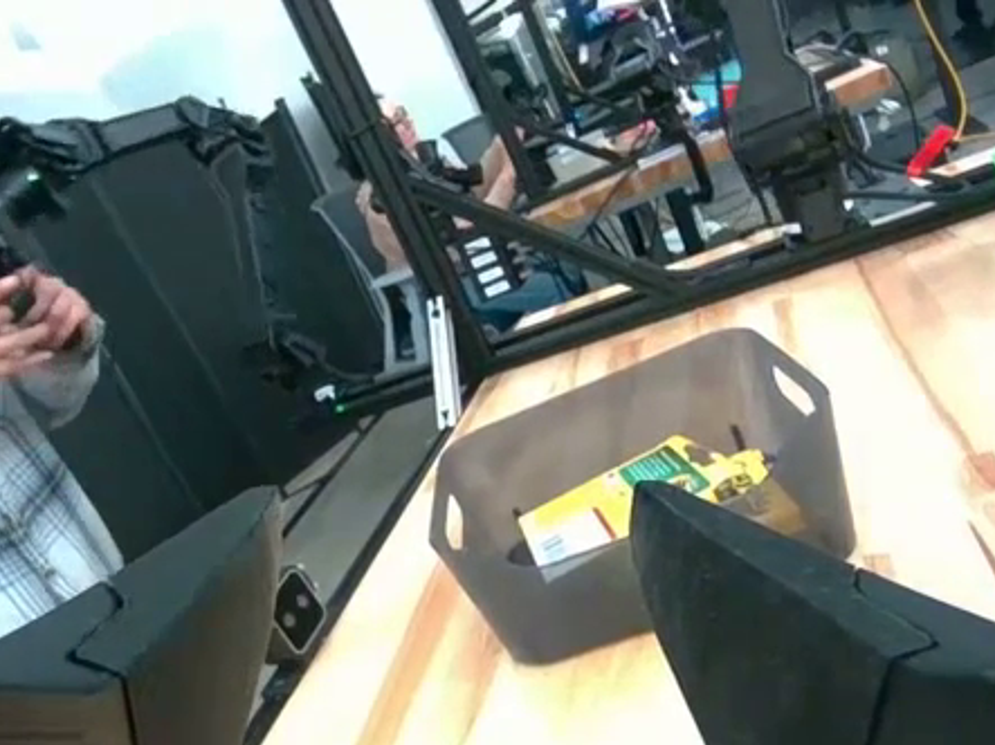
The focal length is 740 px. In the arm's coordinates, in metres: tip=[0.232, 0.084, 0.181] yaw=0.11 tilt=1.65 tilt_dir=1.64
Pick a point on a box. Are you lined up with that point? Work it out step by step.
Box: at (722, 391)
Where the gripper would land if it went straight down: below the picture
Gap right in the picture ≈ 0.130 m
Gap up in the picture ≈ 0.318 m
Picture right, in the arm's axes = (cos(yaw), sin(yaw)) = (cos(0.11), sin(0.11)) = (0.994, 0.110)
Picture up, in the arm's axes = (-sin(yaw), cos(yaw)) = (-0.110, 0.994)
Move = gap right × picture right + gap up × picture up = 0.130 × (0.994, 0.110) + 0.318 × (-0.110, 0.994) = (0.094, 0.330) m
New position = tip + move = (0.232, 0.084) + (0.094, 0.330) = (0.326, 0.414) m
Length of the move = √(0.094² + 0.330²) = 0.343 m
Lined up (within 0.02 m)? 0.343 ≥ 0.02, so no
